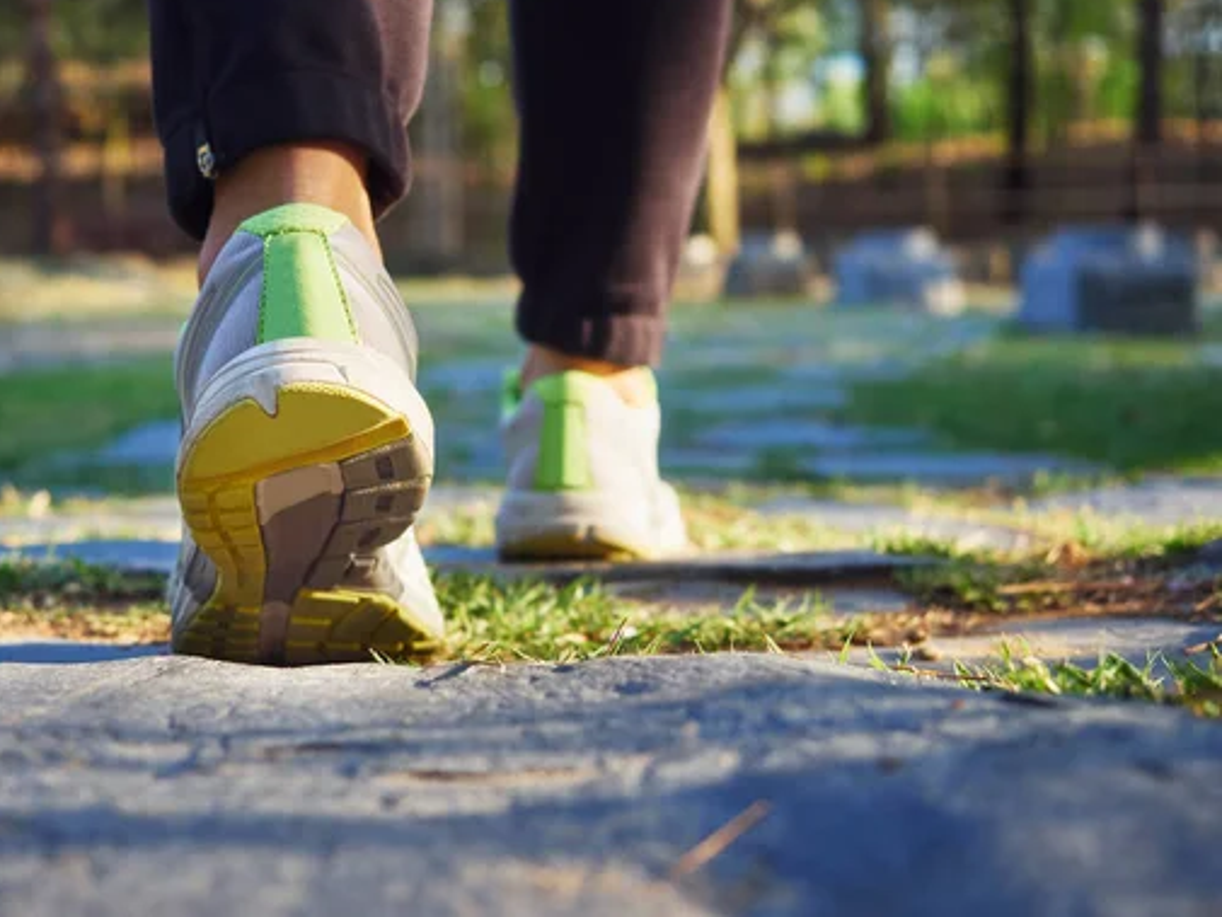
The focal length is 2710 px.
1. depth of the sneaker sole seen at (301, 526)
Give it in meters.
About 1.082 meters.
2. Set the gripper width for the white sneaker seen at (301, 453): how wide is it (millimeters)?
About 102 millimeters.
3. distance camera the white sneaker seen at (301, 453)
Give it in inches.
About 41.8 inches.
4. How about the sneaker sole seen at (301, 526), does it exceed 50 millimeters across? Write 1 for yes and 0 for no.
1
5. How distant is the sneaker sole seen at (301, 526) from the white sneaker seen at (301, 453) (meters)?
About 0.035 meters.
